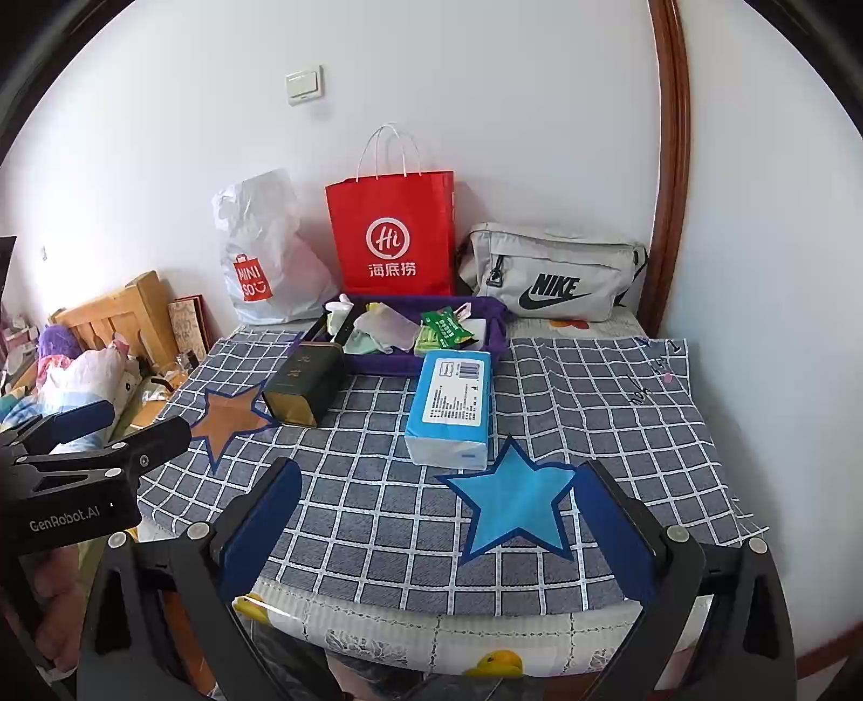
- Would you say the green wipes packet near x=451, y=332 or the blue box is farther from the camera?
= green wipes packet
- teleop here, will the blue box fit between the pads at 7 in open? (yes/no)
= yes
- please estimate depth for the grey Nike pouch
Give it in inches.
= 22.9
